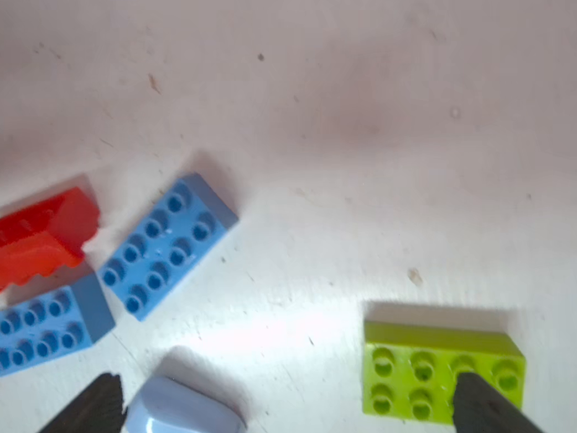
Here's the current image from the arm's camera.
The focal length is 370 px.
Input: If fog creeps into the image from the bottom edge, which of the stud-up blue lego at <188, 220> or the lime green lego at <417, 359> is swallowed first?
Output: The lime green lego.
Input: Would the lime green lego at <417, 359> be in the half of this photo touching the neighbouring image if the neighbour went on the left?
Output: No.
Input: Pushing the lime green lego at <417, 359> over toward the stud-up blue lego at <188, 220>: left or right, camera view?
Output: Left.
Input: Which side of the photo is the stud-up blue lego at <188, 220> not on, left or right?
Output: Right.
